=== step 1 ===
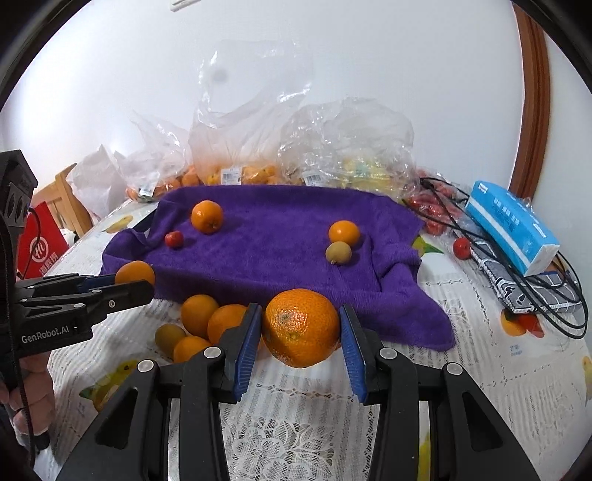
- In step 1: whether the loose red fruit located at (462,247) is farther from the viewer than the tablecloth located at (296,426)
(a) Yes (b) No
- (a) Yes
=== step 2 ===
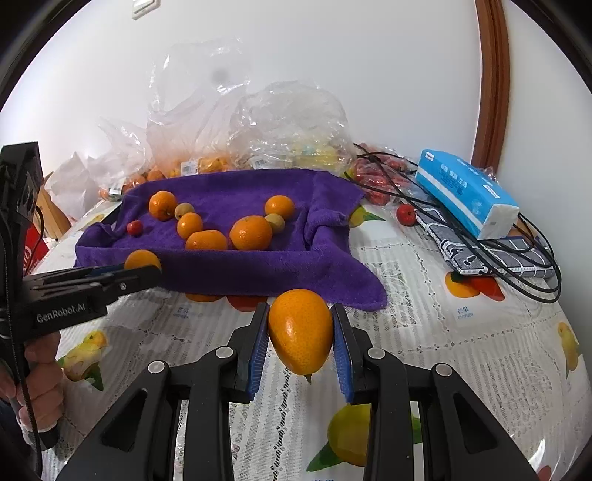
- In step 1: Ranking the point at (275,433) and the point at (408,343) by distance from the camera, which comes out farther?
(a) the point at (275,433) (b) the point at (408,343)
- (b) the point at (408,343)
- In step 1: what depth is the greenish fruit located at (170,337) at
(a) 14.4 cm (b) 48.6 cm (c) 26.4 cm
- (a) 14.4 cm
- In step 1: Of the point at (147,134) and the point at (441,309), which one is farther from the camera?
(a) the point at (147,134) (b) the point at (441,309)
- (a) the point at (147,134)
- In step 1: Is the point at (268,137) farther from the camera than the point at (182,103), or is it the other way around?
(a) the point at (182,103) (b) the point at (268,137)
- (a) the point at (182,103)
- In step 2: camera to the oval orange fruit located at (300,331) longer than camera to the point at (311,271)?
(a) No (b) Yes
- (a) No
